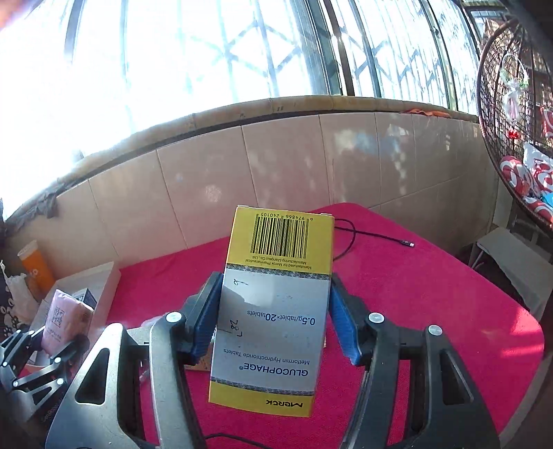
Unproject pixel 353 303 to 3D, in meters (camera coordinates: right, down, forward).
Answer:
(0.037, 0.037, 0.091)

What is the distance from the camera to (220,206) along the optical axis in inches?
19.22

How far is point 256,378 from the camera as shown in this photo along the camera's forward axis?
0.091 meters

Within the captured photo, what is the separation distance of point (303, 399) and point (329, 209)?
1.616ft

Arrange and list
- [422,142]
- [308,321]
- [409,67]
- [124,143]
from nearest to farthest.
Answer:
1. [308,321]
2. [124,143]
3. [422,142]
4. [409,67]

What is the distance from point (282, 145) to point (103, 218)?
47.8 centimetres

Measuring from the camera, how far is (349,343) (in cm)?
7.5

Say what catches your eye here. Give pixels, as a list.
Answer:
- pack [67, 319]

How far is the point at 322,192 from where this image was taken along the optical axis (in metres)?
0.555

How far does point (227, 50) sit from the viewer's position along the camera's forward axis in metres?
0.525

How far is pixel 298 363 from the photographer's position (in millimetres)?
92

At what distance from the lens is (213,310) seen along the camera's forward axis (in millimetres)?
98

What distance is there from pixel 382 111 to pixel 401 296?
59.4cm

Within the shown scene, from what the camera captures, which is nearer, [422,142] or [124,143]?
[124,143]

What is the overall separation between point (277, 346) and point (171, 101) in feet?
2.386

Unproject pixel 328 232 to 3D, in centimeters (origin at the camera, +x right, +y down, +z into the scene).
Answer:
(3.0, 0.4, 11.3)

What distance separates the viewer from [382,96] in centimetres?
66.9

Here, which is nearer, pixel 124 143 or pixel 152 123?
pixel 124 143
